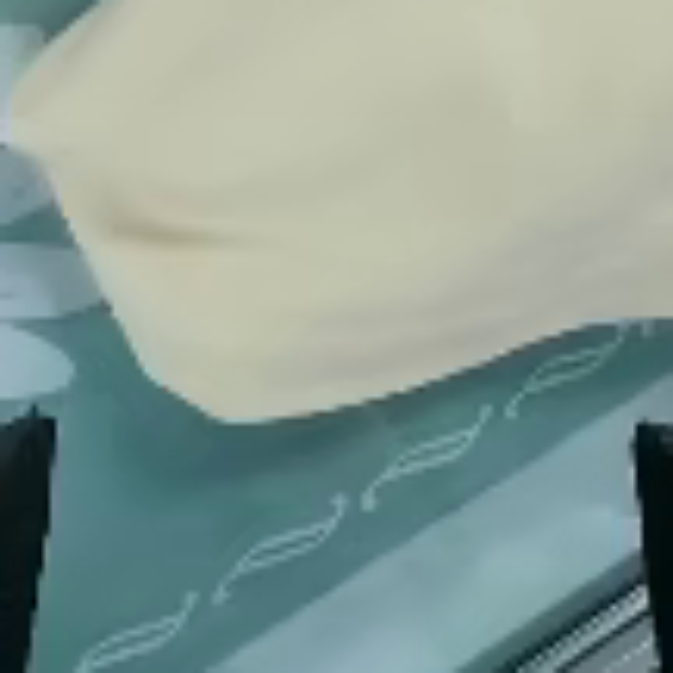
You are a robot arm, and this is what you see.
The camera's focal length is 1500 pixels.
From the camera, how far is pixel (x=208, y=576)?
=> approx. 0.294 m
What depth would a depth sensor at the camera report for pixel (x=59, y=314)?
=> approx. 0.249 m
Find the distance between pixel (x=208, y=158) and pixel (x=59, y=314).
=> approx. 0.036 m
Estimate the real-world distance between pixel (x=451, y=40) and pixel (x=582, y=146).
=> approx. 0.037 m
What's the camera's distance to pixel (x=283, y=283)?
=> approx. 0.261 m
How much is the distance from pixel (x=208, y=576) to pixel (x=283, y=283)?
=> approx. 0.066 m
